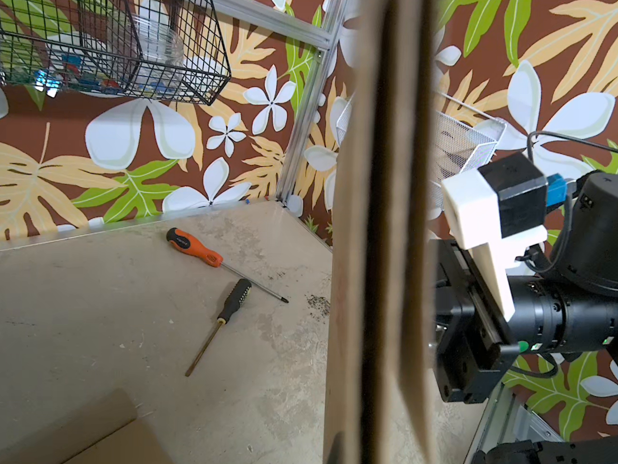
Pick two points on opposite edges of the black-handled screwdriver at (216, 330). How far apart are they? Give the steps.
Physical size ≈ 17.6 cm
Edge pixels: (191, 373), (247, 279)
Size in pixels = √((247 − 191)² + (373 − 279)²) = 109 px
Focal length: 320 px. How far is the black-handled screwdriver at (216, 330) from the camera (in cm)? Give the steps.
Distance from the camera = focal length × physical size ÷ size in pixels = 320 × 17.6 ÷ 109 = 51.7 cm
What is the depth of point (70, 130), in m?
0.49
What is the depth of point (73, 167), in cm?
52.7
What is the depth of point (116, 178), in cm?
58.7
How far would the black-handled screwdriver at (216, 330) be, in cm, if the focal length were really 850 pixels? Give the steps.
Distance from the camera = focal length × physical size ÷ size in pixels = 850 × 17.6 ÷ 109 = 137.2 cm
